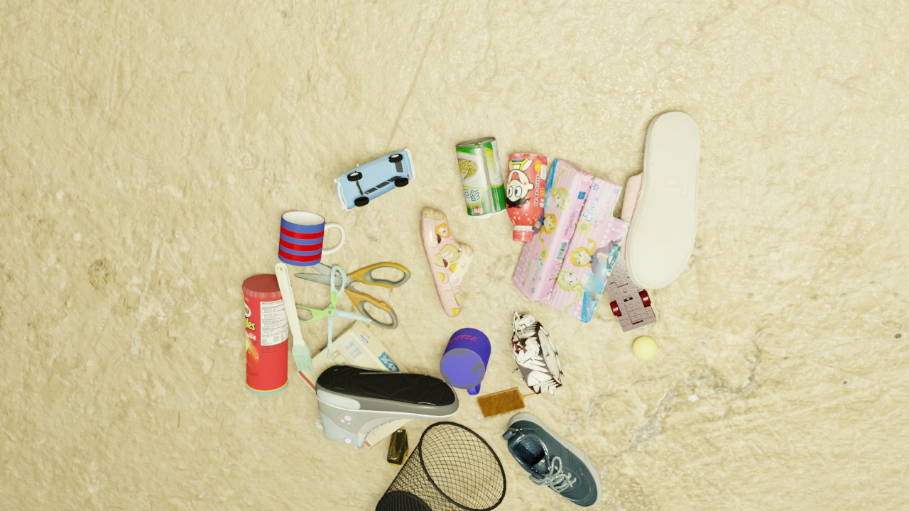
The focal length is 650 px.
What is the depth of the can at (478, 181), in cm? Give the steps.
Edge pixels: (474, 139), (488, 216)
Real size parallel to the image plane ~ 12.6 cm
Apparent size = sqrt((488 - 474)**2 + (216 - 139)**2) = 78 px
Distance = focal length * real size / apparent size = 650 * 12.6 / 78 = 105.0 cm
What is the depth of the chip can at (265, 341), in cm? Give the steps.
Edge pixels: (263, 273), (269, 394)
Real size parallel to the image plane ~ 22.5 cm
Apparent size = sqrt((269 - 263)**2 + (394 - 273)**2) = 121 px
Distance = focal length * real size / apparent size = 650 * 22.5 / 121 = 120.9 cm
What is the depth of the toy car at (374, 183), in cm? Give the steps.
Edge pixels: (338, 197), (412, 161)
Real size parallel to the image plane ~ 13.3 cm
Apparent size = sqrt((412 - 338)**2 + (197 - 161)**2) = 82 px
Distance = focal length * real size / apparent size = 650 * 13.3 / 82 = 105.4 cm
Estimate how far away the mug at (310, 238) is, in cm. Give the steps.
Edge pixels: (279, 238), (344, 238)
Real size parallel to the image plane ~ 11.5 cm
Apparent size = 344 - 279 = 65 px
Distance = focal length * real size / apparent size = 650 * 11.5 / 65 = 115.0 cm
